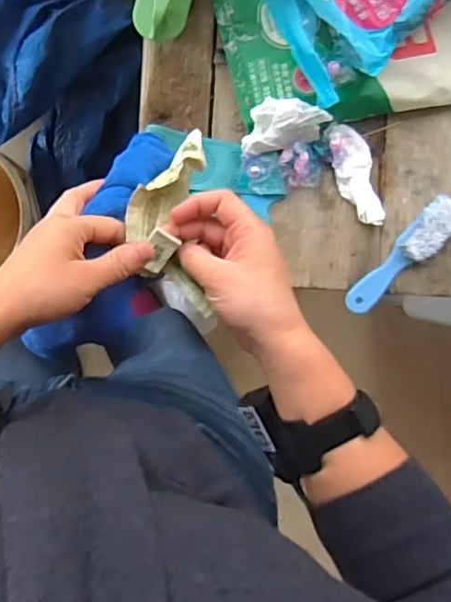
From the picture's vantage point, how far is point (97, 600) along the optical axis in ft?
0.826

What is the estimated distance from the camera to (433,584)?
394 mm

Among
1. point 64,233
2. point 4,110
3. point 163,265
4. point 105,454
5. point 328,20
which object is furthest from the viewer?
point 4,110

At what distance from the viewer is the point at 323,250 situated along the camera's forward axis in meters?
0.677

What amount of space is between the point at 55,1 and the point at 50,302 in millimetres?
884

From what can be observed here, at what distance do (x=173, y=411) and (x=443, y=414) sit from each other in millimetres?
1241

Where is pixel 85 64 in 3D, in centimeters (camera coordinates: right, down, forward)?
(-25.0, -42.3, 99.9)

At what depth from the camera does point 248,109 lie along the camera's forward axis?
0.629 metres

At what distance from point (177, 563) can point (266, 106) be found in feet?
1.555

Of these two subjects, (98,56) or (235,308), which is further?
(98,56)

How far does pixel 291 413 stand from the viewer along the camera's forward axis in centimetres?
42.4

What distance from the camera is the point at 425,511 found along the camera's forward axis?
1.307ft

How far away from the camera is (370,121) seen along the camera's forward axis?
26.47 inches

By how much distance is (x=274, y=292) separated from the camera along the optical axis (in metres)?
0.415

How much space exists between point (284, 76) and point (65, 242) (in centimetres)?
34.6

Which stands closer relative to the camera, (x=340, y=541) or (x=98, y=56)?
(x=340, y=541)

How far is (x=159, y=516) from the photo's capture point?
0.968ft

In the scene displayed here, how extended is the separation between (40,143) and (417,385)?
1.044 m

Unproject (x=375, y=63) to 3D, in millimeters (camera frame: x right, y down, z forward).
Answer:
(149, -240, 595)

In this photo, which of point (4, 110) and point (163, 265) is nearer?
point (163, 265)

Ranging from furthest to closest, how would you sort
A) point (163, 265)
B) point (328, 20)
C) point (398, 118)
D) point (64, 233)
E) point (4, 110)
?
point (4, 110) → point (398, 118) → point (328, 20) → point (163, 265) → point (64, 233)

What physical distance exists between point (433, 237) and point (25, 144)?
2.825 ft

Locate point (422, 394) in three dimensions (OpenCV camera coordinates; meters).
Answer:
(0.461, 0.213, 1.519)
